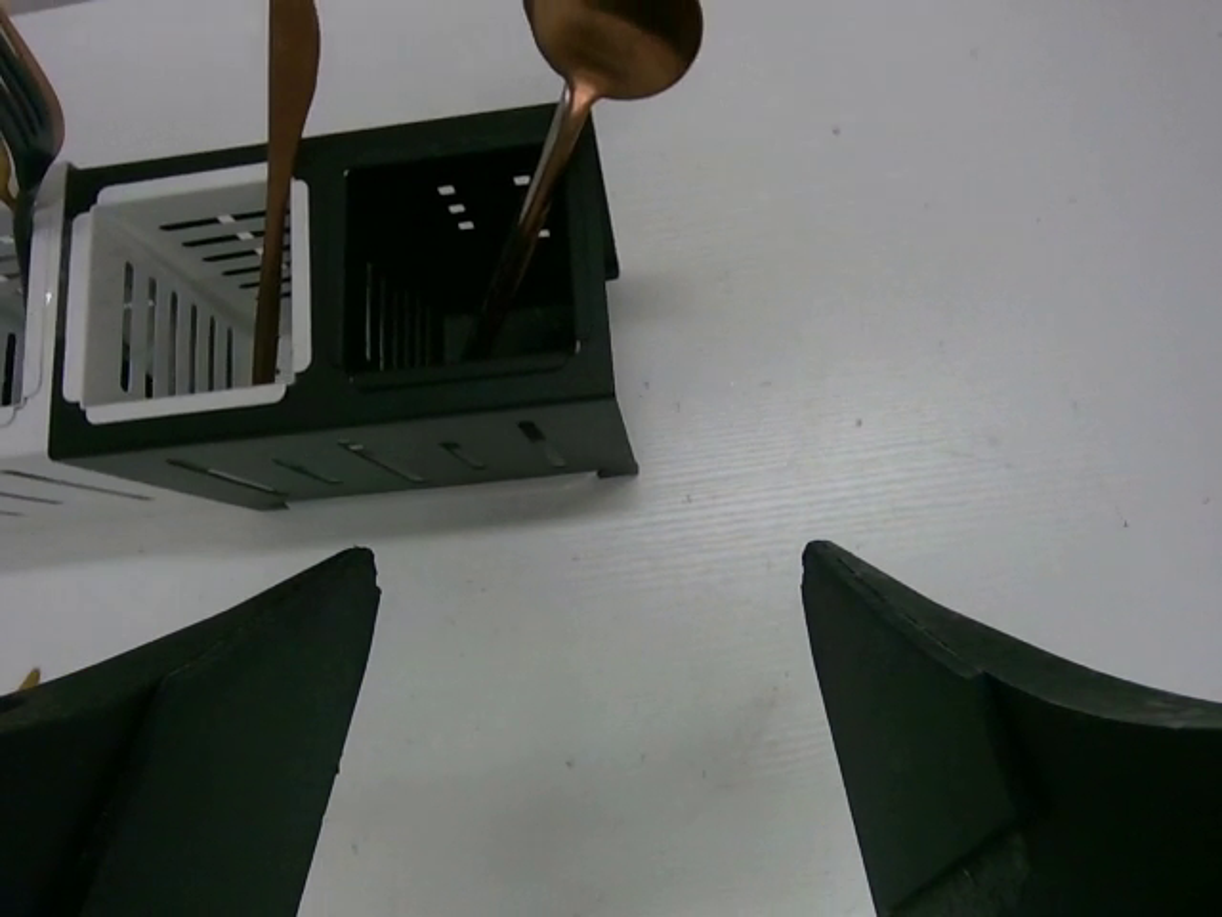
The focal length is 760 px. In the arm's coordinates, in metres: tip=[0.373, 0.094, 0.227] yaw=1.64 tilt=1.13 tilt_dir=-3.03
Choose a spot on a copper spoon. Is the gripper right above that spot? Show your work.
Copper spoon: pixel (617, 48)
Going straight down, the gripper lands at: (649, 617)
Error right in the image ≈ 0.004 m
Error up in the image ≈ 0.147 m
Image right, in the arm's axes = (cos(yaw), sin(yaw)) = (cos(1.64), sin(1.64)) = (-0.069, 0.998)
Image up, in the arm's axes = (-sin(yaw), cos(yaw)) = (-0.998, -0.069)
Move = error right · image right + error up · image up = 0.004 · (-0.069, 0.998) + 0.147 · (-0.998, -0.069) = (-0.147, -0.006) m
Target = tip + move = (0.373, 0.094) + (-0.147, -0.006) = (0.226, 0.088) m
Distance to move = √((-0.147)² + (-0.006)²) = 0.147 m
Lined up (within 0.02 m)? 0.147 ≥ 0.02, so no
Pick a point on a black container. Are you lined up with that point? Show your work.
Black container: pixel (388, 411)
Going straight down, the gripper lands at: (649, 617)
Error right in the image ≈ -0.072 m
Error up in the image ≈ 0.056 m
Image right, in the arm's axes = (cos(yaw), sin(yaw)) = (cos(1.64), sin(1.64)) = (-0.069, 0.998)
Image up, in the arm's axes = (-sin(yaw), cos(yaw)) = (-0.998, -0.069)
Move = error right · image right + error up · image up = -0.072 · (-0.069, 0.998) + 0.056 · (-0.998, -0.069) = (-0.051, -0.076) m
Target = tip + move = (0.373, 0.094) + (-0.051, -0.076) = (0.322, 0.018) m
Distance to move = √((-0.051)² + (-0.076)²) = 0.092 m
Lined up (within 0.02 m)? 0.092 ≥ 0.02, so no
